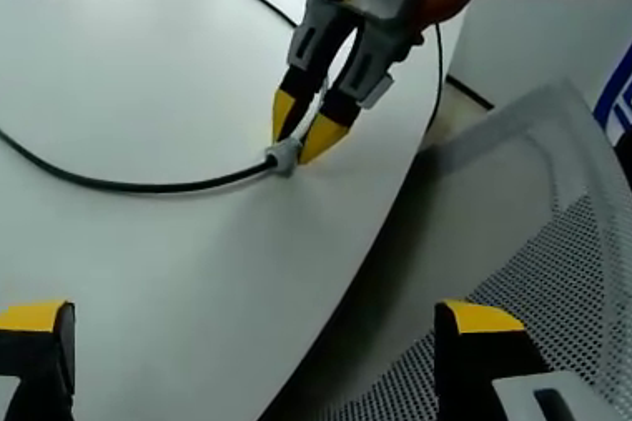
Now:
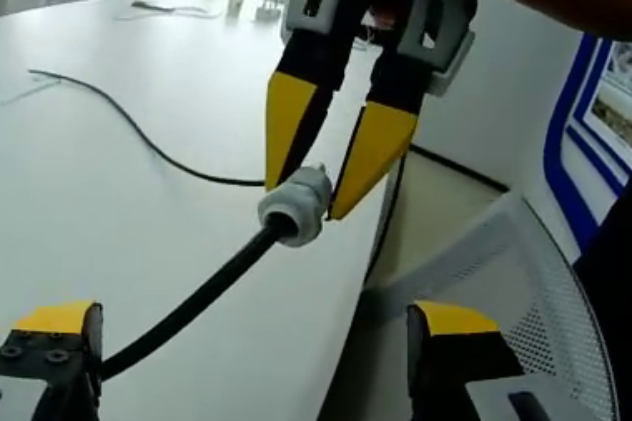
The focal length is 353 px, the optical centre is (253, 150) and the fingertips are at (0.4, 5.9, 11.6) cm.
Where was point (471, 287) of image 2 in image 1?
[520, 145]
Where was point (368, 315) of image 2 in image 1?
[424, 170]
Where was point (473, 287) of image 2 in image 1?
[521, 146]
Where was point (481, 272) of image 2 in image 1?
[530, 132]
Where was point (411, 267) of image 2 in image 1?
[466, 126]
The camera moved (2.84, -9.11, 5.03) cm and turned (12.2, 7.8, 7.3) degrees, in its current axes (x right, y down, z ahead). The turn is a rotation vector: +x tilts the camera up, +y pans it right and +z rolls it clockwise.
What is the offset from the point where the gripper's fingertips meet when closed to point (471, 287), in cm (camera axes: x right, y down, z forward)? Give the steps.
Same point in image 1: (520, 145)
Lens distortion: too large to triangulate
Depth by eye ≈ 24.3 cm
Right of the camera ≈ 18.6 cm
Down from the camera ≈ 11.7 cm
Offset = (right, down, depth) - fingertips = (18.6, 11.7, 24.3) - (0.4, 5.9, 11.6) = (18.2, 5.8, 12.7) cm
Would the fingertips close on that exact spot? no
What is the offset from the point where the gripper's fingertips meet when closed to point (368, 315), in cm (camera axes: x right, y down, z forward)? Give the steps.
Same point in image 1: (424, 170)
Lens distortion: too large to triangulate
Depth by eye ≈ 32.5 cm
Right of the camera ≈ 11.9 cm
Down from the camera ≈ 17.2 cm
Offset = (right, down, depth) - fingertips = (11.9, 17.2, 32.5) - (0.4, 5.9, 11.6) = (11.5, 11.3, 20.9) cm
Would the fingertips close on that exact spot? no
